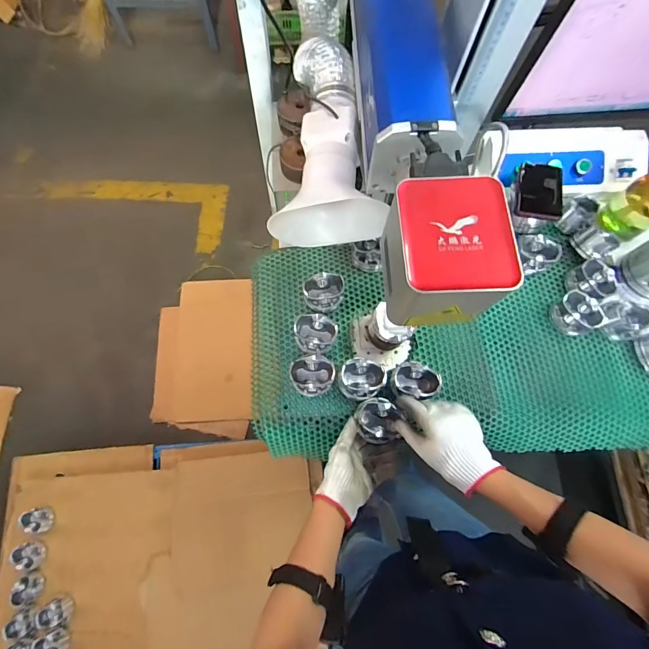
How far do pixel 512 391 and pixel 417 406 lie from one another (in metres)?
0.234

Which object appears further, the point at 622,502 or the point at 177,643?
the point at 622,502

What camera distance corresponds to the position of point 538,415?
2.239ft

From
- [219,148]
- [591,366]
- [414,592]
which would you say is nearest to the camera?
[414,592]

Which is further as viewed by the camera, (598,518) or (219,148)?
(219,148)

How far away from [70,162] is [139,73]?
2.143 feet

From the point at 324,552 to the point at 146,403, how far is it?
1289mm

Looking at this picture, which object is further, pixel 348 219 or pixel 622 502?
pixel 622 502

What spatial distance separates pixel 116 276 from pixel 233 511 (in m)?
1.270

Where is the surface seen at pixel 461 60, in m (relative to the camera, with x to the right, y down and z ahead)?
(0.177, -0.344, 0.490)

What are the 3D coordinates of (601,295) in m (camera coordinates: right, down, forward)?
(0.510, -0.054, 0.717)

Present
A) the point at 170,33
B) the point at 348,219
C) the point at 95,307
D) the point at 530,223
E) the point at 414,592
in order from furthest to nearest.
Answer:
the point at 170,33
the point at 95,307
the point at 530,223
the point at 348,219
the point at 414,592

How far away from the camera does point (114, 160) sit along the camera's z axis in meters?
2.209

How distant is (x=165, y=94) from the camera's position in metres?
2.145

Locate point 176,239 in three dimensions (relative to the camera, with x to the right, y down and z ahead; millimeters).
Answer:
(-848, -484, 2054)

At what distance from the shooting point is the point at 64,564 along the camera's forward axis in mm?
1023

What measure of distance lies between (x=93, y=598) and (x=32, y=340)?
39.05 inches

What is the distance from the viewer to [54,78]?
6.244ft

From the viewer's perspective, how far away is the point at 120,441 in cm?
146.1

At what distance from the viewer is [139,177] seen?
2.286 meters

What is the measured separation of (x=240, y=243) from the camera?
1736 millimetres

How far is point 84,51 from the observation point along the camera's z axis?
192.3 centimetres

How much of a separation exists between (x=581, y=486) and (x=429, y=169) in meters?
1.415
